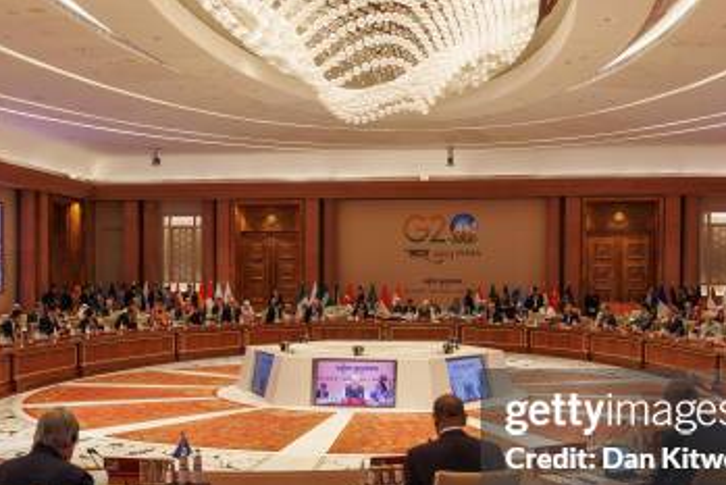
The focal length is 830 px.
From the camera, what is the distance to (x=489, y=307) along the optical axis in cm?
1769

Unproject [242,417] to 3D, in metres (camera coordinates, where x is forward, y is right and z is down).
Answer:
(9.53, -1.39, 2.02)

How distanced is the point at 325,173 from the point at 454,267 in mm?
4024

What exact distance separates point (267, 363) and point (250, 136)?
8.10 m

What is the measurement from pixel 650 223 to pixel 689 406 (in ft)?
56.6

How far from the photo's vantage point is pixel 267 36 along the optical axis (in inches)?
300

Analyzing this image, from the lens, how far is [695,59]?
35.8ft

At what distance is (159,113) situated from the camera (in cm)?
1506

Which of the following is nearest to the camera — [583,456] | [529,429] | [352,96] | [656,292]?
[583,456]

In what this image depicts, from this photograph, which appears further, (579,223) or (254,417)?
(579,223)

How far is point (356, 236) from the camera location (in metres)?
21.4

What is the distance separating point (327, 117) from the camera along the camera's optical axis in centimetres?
1569

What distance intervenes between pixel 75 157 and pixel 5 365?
9.95 metres

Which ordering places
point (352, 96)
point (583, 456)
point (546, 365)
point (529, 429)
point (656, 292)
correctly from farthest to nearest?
1. point (656, 292)
2. point (546, 365)
3. point (352, 96)
4. point (529, 429)
5. point (583, 456)

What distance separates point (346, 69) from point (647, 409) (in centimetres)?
621

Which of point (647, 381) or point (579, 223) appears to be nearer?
point (647, 381)

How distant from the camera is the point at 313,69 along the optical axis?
8.40 meters

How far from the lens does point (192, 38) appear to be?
10170mm

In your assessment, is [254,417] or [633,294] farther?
[633,294]

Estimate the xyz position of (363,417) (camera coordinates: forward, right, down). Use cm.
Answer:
(960, 0, 204)

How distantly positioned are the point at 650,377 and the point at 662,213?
7550 millimetres

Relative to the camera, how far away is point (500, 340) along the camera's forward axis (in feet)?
54.6

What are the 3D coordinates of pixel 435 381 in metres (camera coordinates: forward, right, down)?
(10.12, 0.89, 1.71)
